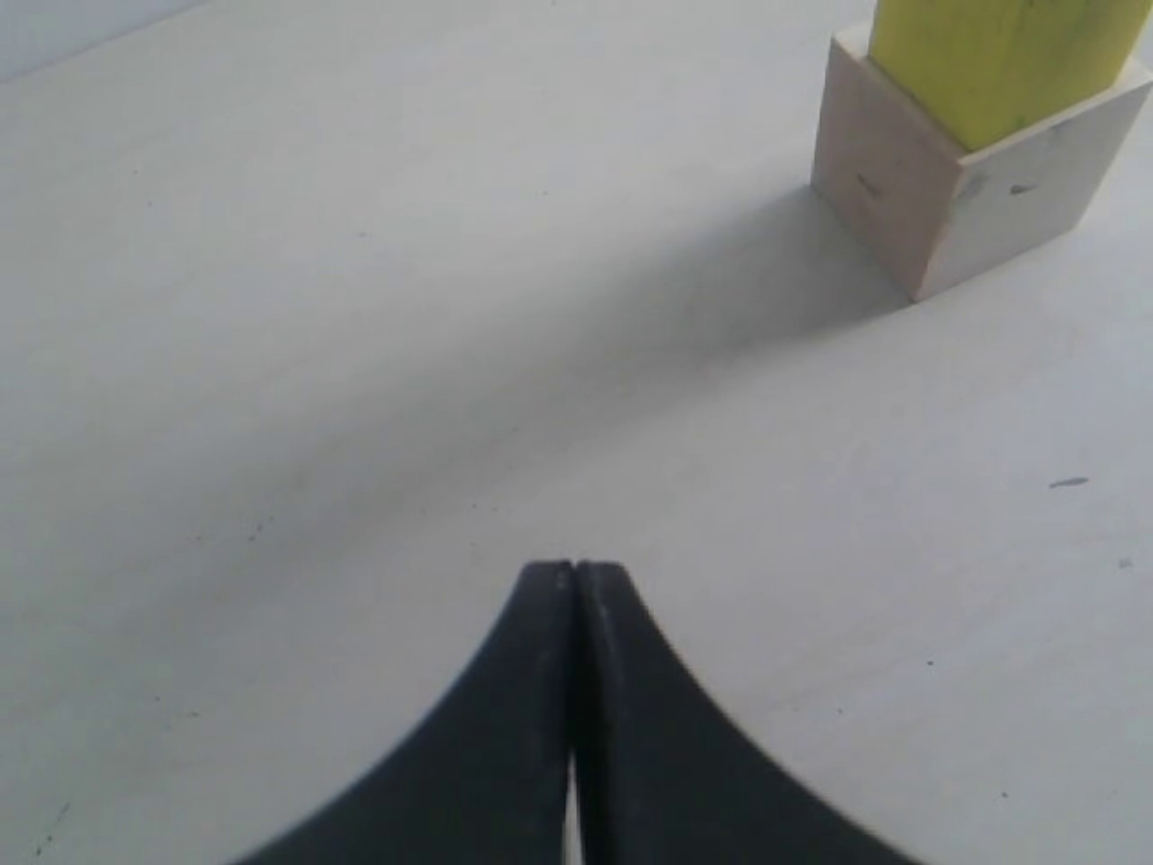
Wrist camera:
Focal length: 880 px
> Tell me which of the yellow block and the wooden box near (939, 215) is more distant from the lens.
wooden box
